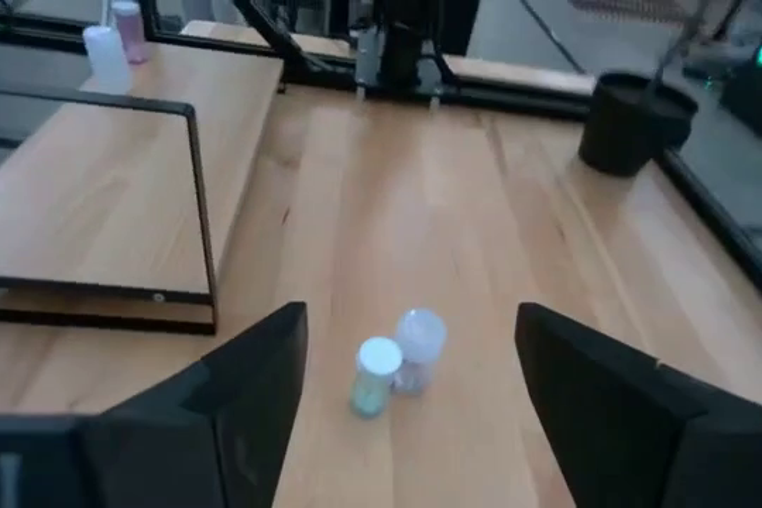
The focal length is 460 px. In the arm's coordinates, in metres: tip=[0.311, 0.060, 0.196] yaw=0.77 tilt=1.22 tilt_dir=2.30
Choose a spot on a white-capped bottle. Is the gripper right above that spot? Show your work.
White-capped bottle: at (421, 333)
Going straight down, the gripper lands: below the image
Error right in the image ≈ 0.038 m
Error up in the image ≈ 0.115 m
Image right, in the arm's axes = (cos(yaw), sin(yaw)) = (cos(0.77), sin(0.77)) = (0.718, 0.696)
Image up, in the arm's axes = (-sin(yaw), cos(yaw)) = (-0.696, 0.718)
Move = error right × image right + error up × image up = 0.038 × (0.718, 0.696) + 0.115 × (-0.696, 0.718) = (-0.053, 0.109) m
Target = tip + move = (0.311, 0.060) + (-0.053, 0.109) = (0.258, 0.169) m
Distance to move = √((-0.053)² + 0.109²) = 0.121 m
Lined up (within 0.02 m)? 0.121 ≥ 0.02, so no
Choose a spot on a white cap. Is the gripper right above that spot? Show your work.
White cap: at (380, 352)
Going straight down, the gripper lands: below the image
Error right in the image ≈ 0.011 m
Error up in the image ≈ 0.098 m
Image right, in the arm's axes = (cos(yaw), sin(yaw)) = (cos(0.77), sin(0.77)) = (0.718, 0.696)
Image up, in the arm's axes = (-sin(yaw), cos(yaw)) = (-0.696, 0.718)
Move = error right × image right + error up × image up = 0.011 × (0.718, 0.696) + 0.098 × (-0.696, 0.718) = (-0.060, 0.078) m
Target = tip + move = (0.311, 0.060) + (-0.060, 0.078) = (0.251, 0.138) m
Distance to move = √((-0.060)² + 0.078²) = 0.098 m
Lined up (within 0.02 m)? 0.098 ≥ 0.02, so no
